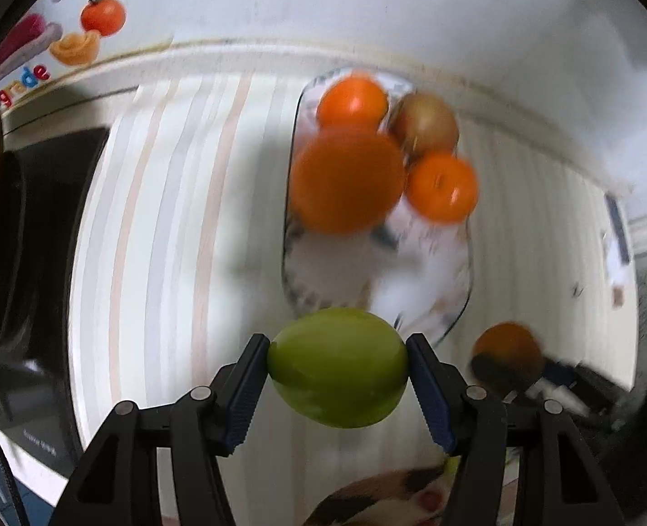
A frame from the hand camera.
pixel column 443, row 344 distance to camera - 246 millimetres
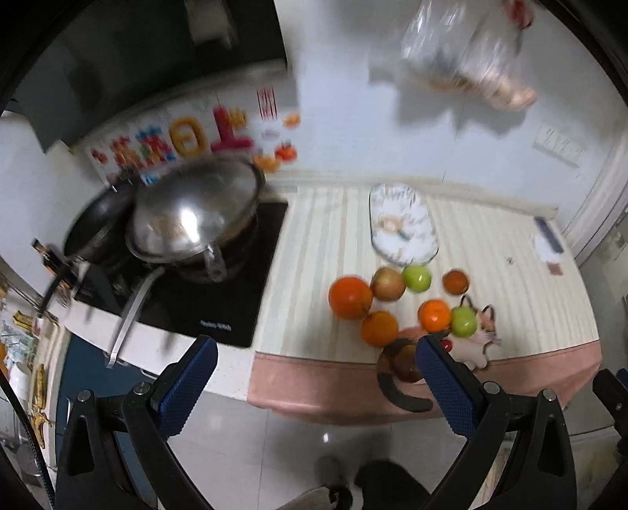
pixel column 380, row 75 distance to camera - 380 millimetres
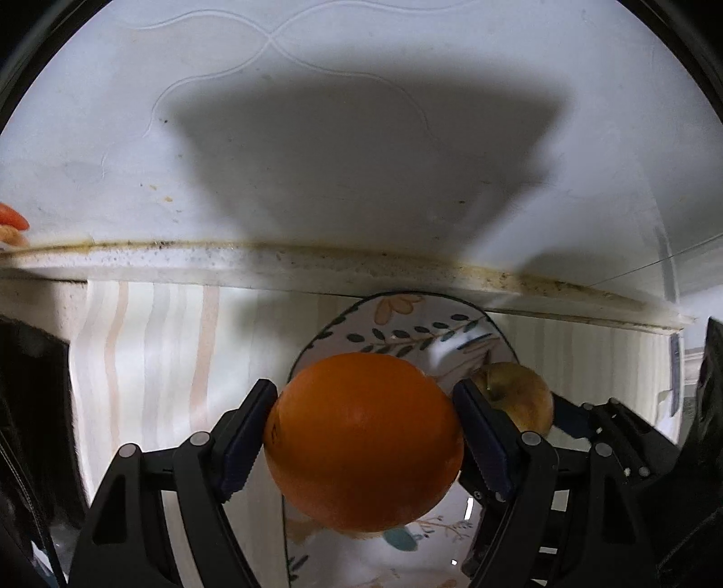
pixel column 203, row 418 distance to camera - 151 millimetres
